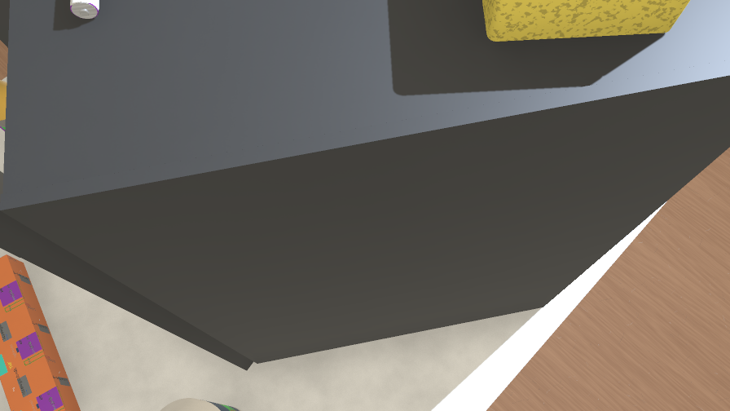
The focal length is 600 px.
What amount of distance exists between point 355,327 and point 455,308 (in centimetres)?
9.6

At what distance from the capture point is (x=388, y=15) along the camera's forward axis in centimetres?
24.3

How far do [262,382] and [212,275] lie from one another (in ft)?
1.116

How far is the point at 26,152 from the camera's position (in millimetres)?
225

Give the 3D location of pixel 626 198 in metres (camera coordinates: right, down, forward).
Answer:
(0.150, -0.004, 0.345)

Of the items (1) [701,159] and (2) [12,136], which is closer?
(2) [12,136]

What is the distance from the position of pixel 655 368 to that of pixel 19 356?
127.7 centimetres

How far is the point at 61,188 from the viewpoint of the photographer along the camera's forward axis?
0.718 feet

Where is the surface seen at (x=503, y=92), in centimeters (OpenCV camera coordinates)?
(5.2, -4.3, 22.8)

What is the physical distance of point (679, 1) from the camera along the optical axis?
0.216m

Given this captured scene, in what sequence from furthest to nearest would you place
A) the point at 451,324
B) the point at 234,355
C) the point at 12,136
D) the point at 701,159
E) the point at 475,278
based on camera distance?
the point at 451,324 > the point at 234,355 > the point at 475,278 > the point at 701,159 > the point at 12,136

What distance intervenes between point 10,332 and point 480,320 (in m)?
0.497

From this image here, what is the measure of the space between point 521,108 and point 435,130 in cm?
3.3

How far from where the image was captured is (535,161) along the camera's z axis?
26.9 cm

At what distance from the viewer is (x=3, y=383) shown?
2.007ft

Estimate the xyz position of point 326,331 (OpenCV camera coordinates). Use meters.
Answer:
(-0.035, 0.115, 0.548)

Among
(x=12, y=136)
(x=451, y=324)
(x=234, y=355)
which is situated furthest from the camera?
(x=451, y=324)

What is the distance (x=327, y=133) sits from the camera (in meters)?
0.224

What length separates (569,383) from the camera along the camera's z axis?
1.360 meters

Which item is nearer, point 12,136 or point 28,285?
point 12,136

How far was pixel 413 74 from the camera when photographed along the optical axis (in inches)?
9.13

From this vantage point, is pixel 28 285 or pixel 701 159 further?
pixel 28 285

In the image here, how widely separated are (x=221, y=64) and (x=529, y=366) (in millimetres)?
1291
